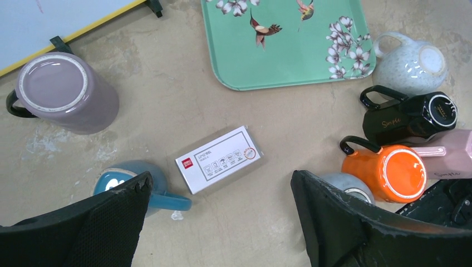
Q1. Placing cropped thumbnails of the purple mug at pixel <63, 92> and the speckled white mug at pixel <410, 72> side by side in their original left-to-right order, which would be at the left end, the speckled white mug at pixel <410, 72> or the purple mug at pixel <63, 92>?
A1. the purple mug

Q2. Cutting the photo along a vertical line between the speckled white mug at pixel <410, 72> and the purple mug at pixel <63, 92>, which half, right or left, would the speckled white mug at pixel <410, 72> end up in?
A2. right

